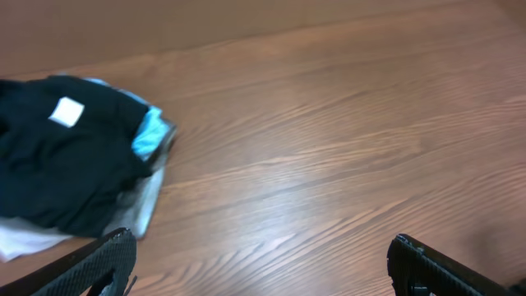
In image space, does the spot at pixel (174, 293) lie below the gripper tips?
yep
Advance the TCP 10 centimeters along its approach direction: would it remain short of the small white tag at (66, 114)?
yep
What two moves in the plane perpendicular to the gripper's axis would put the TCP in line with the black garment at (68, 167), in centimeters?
26.1 centimeters left, 10.5 centimeters down
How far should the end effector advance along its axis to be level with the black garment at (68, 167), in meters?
0.234 meters
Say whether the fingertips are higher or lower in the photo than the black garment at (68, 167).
lower
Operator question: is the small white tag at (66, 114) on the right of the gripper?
nope
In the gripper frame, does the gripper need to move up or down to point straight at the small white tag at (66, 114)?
down
